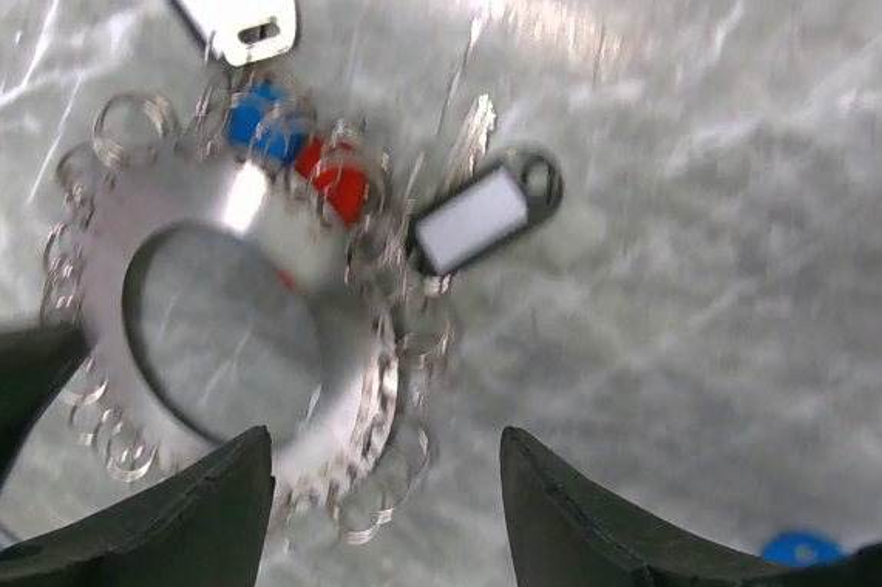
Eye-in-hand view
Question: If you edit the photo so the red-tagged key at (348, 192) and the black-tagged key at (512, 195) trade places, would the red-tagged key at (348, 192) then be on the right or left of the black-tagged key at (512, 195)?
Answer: Right

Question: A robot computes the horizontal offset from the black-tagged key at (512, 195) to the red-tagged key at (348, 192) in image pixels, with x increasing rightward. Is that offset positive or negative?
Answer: Negative

